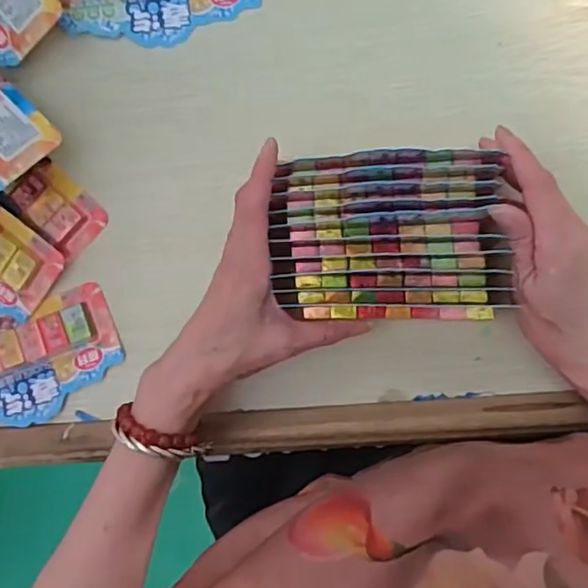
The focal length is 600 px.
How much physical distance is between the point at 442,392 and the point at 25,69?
1.218ft

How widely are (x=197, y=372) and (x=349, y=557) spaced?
14.6 cm

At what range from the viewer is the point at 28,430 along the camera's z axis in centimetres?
43.6

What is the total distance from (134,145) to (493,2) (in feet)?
0.89

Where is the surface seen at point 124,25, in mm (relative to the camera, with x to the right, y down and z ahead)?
(-121, -192, 420)

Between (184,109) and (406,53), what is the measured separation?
6.40 inches

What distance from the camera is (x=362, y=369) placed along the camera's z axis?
0.41 meters

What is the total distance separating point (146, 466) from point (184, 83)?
26.0 centimetres

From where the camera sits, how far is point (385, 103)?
0.41 meters

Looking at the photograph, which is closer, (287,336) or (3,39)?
(287,336)

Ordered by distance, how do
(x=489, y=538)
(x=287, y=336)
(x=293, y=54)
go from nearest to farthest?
1. (x=489, y=538)
2. (x=287, y=336)
3. (x=293, y=54)

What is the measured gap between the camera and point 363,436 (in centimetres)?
41.0

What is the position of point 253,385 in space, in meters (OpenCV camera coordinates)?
(-0.027, 0.063, 0.421)

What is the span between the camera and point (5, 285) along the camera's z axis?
0.43 metres

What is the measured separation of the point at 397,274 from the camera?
0.38 metres

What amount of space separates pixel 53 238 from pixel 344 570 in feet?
0.98

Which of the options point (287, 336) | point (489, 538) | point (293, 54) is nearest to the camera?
point (489, 538)

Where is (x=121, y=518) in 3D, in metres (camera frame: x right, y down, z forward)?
(-0.098, 0.128, 0.354)

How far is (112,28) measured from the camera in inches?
16.56

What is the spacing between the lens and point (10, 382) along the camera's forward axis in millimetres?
440

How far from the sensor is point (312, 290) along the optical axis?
0.38 m

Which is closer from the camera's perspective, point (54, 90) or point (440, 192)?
point (440, 192)

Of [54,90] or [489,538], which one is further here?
[54,90]
